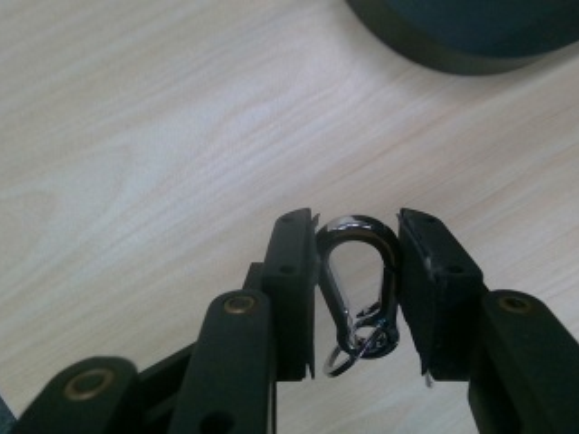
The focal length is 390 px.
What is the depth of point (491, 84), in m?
0.198
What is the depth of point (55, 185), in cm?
18.3
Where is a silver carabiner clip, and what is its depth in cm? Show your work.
Pixel: (353, 228)
Opposite edges: (357, 215), (364, 356)
Size in the image = √((364 - 357)² + (356 - 215)²) = 141 px
Actual size ≈ 4.0 cm
Depth = focal length · actual size / size in the image = 390 · 4.0 / 141 = 11.1 cm
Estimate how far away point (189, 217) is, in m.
0.190
